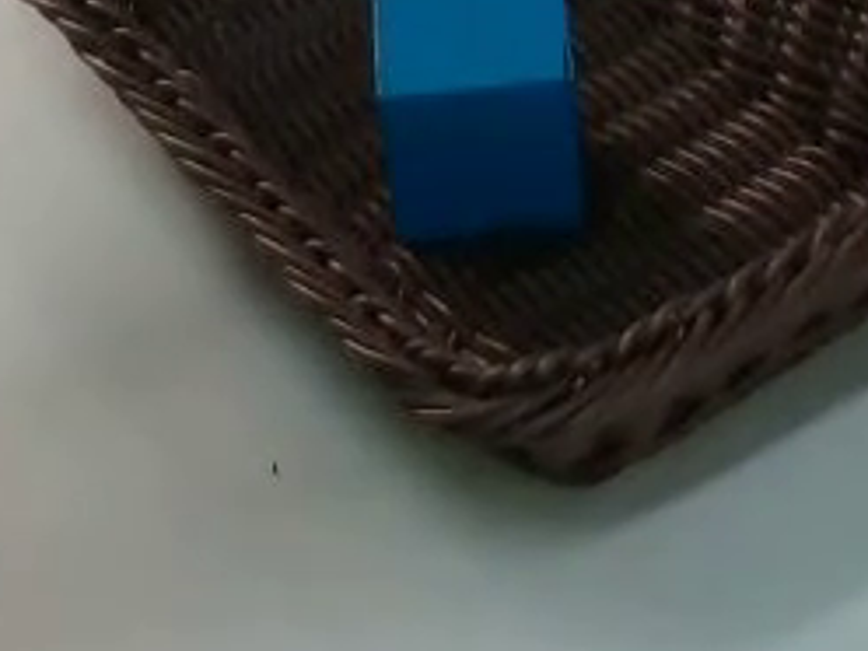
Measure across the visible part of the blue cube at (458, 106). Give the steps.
Physical span ≈ 4.9 cm
Edges: (378, 114), (576, 95)
Span in the image = √((576 − 378)² + (114 − 95)²) = 199 px
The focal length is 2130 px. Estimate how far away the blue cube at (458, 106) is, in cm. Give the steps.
Depth = focal length × physical span ÷ span in the image = 2130 × 4.9 ÷ 199 = 52.4 cm
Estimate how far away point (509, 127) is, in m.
0.53
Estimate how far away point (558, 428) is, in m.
0.47
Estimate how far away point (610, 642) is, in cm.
48.5
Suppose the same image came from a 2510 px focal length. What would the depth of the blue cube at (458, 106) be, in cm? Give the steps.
Depth = focal length × physical span ÷ span in the image = 2510 × 4.9 ÷ 199 = 61.8 cm
